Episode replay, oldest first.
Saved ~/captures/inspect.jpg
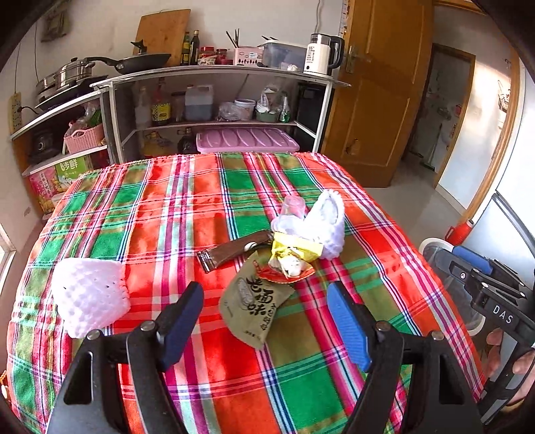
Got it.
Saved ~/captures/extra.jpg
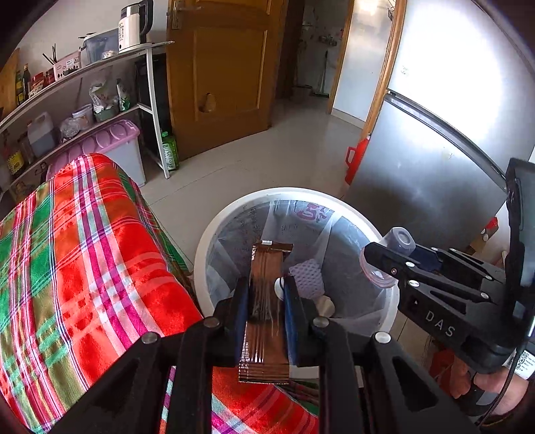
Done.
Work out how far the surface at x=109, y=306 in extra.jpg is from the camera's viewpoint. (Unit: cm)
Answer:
11.9
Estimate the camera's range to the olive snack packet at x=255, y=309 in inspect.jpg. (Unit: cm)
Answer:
16.2
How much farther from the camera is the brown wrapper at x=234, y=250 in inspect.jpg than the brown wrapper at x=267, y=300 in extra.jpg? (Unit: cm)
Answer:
10.3
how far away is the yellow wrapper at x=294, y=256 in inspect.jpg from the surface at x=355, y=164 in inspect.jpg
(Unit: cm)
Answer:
133.8
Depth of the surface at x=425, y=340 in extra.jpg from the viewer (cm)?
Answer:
55.2
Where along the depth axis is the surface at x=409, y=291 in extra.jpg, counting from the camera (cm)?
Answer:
8.7
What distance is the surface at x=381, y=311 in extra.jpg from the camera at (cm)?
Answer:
19.7
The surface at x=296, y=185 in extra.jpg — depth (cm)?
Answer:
108.7
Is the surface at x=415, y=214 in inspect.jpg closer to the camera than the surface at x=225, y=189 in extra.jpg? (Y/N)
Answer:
N
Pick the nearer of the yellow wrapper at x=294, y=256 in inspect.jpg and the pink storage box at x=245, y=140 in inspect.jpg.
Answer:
yellow wrapper
